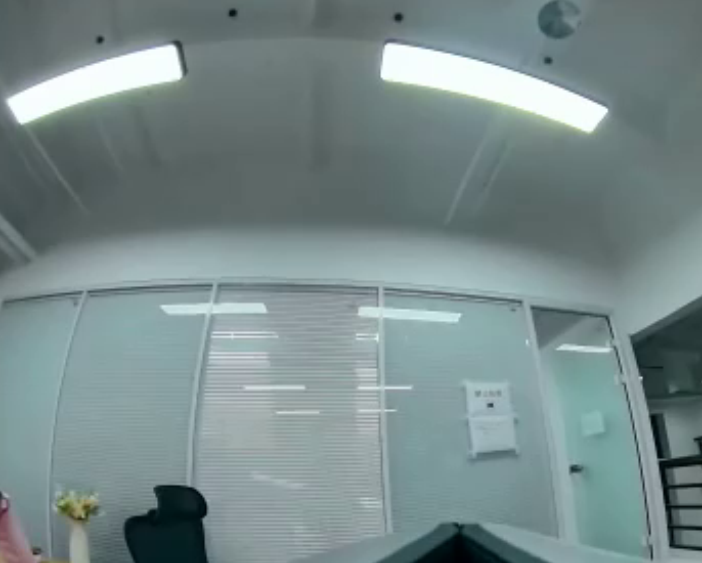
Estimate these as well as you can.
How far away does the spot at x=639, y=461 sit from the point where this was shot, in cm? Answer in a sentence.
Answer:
The spot at x=639, y=461 lies at roughly 134.0 centimeters from the camera.
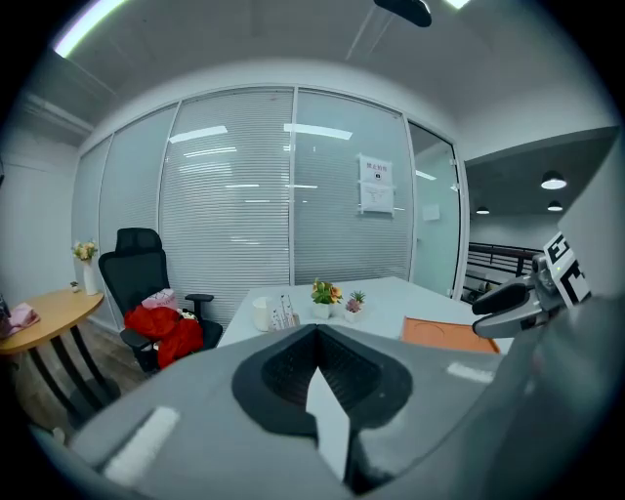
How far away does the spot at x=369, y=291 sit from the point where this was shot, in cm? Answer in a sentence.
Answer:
The spot at x=369, y=291 lies at roughly 75.6 centimeters from the camera.
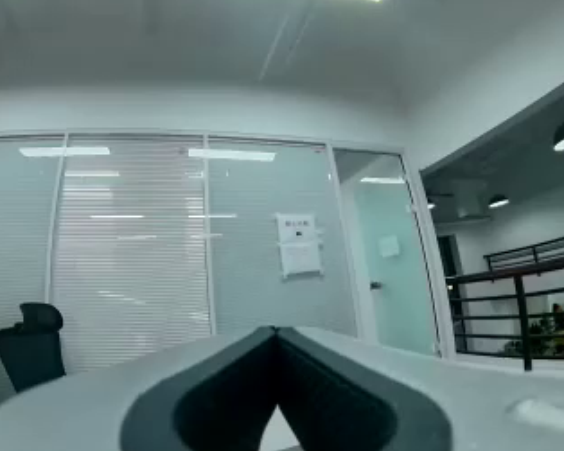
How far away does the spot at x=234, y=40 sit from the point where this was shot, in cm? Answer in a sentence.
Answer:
The spot at x=234, y=40 lies at roughly 225.2 centimeters from the camera.
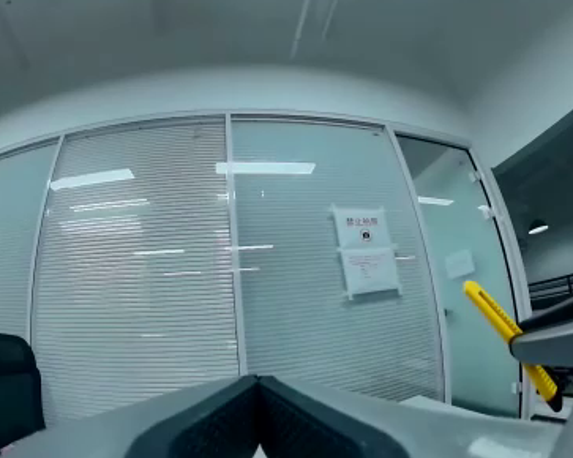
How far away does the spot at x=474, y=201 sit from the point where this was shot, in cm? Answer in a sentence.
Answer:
The spot at x=474, y=201 lies at roughly 174.7 centimeters from the camera.
